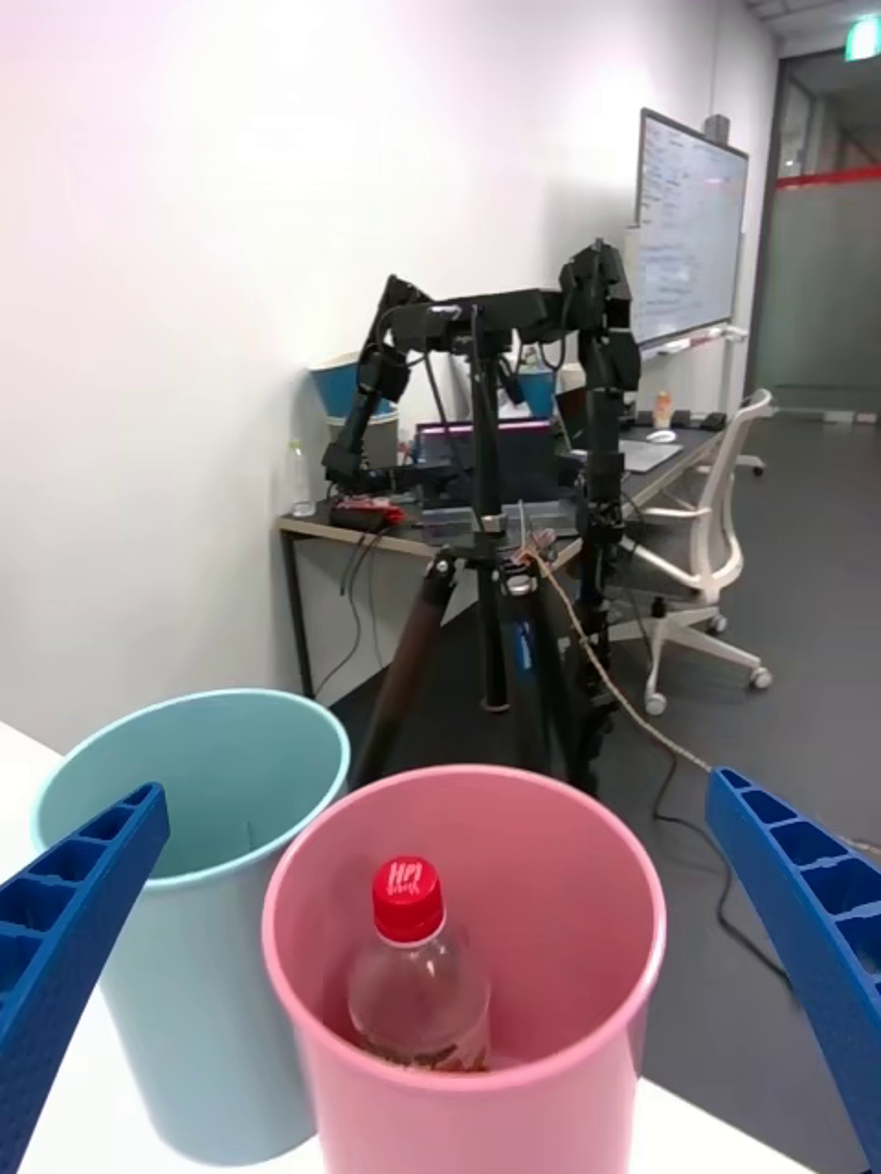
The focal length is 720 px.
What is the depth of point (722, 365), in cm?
446.5
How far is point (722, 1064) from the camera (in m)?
1.230
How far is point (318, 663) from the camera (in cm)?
219.4
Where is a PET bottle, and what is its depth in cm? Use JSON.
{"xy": [417, 971], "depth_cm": 31.6}
